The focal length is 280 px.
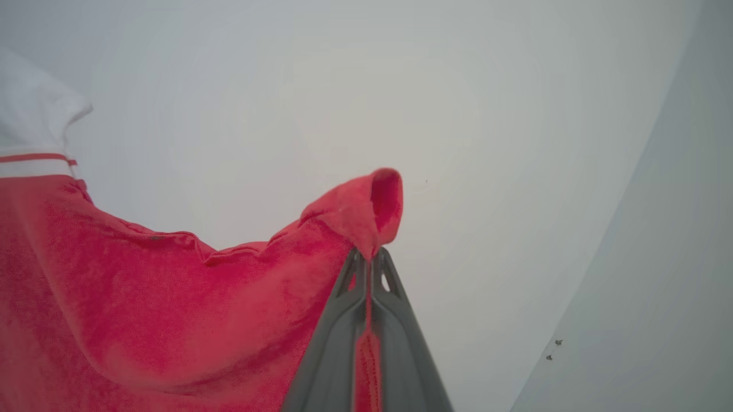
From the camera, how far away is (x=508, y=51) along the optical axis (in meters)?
0.314

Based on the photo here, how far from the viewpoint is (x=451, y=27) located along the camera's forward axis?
0.317m
